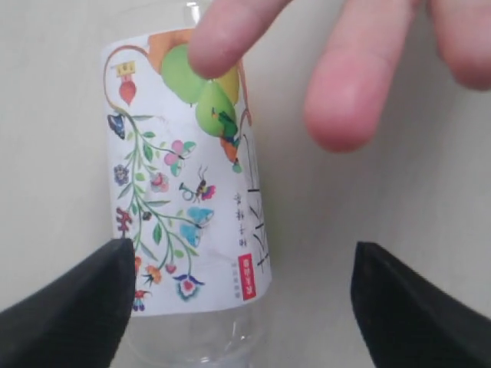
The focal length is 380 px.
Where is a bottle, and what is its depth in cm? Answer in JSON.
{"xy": [192, 199], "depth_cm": 14.4}
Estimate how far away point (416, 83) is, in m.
0.186
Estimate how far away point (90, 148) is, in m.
0.226
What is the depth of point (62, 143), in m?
0.230
